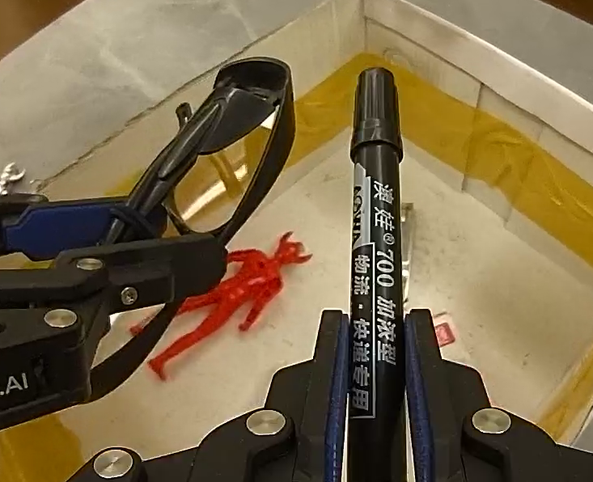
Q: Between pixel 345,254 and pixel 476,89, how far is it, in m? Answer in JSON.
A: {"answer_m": 0.130}
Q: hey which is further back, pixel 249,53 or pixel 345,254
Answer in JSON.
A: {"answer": "pixel 345,254"}
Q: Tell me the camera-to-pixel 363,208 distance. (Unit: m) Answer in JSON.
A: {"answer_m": 0.134}
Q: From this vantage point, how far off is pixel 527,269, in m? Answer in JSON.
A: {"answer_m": 0.288}
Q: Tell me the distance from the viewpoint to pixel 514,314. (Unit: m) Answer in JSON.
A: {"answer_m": 0.276}
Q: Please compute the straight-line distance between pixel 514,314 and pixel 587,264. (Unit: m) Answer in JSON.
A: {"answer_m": 0.054}
